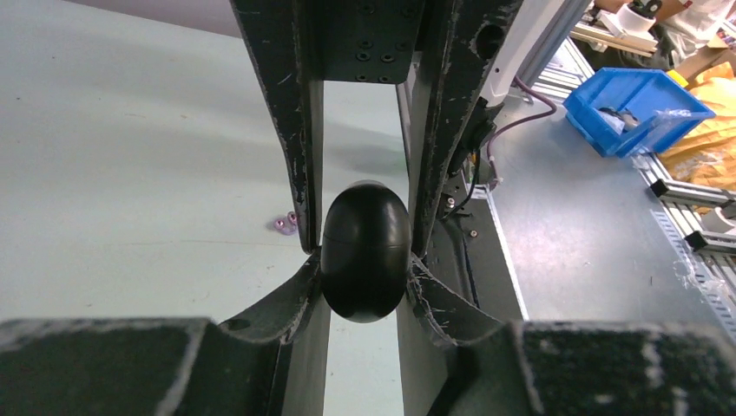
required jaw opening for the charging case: 23 mm
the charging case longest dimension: 38 mm
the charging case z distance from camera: 93 mm
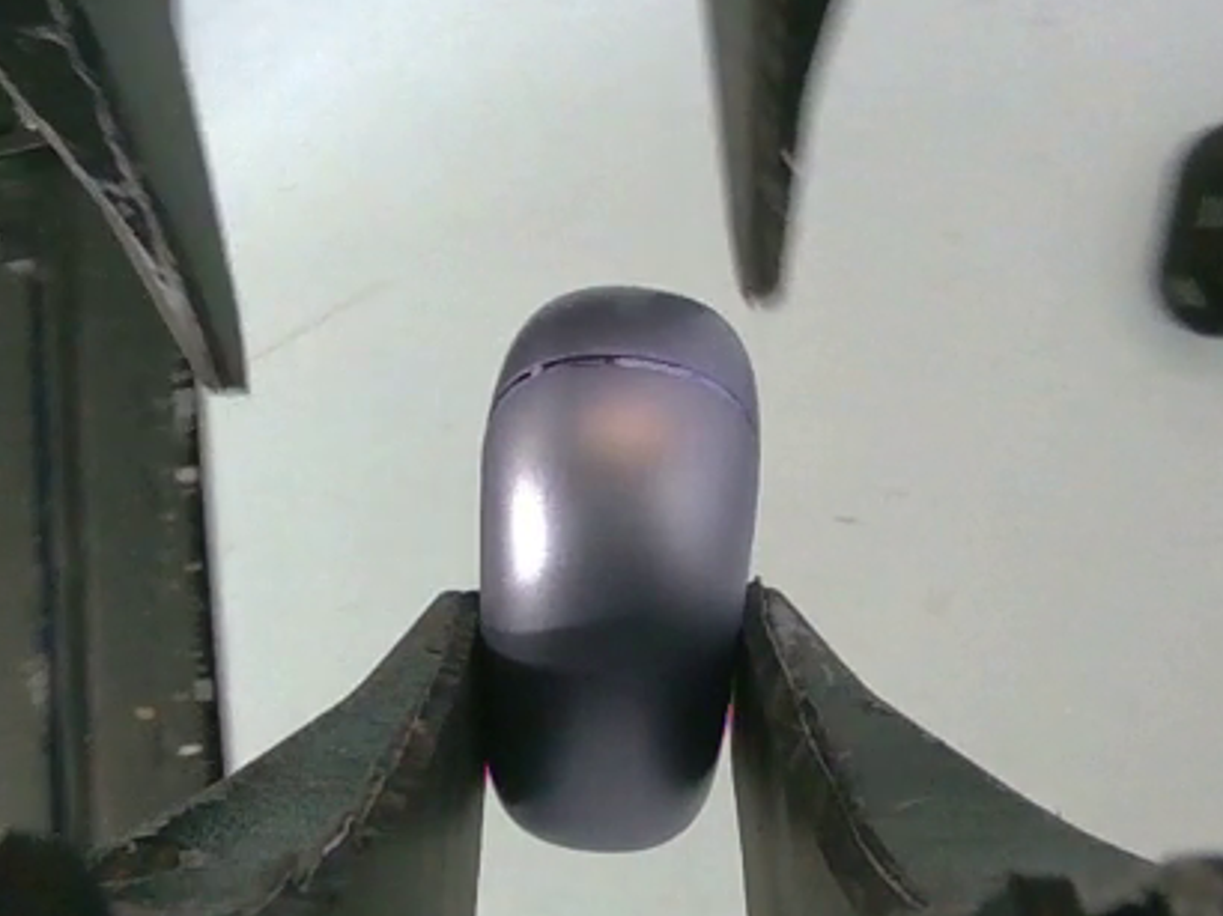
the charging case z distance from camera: 122 mm
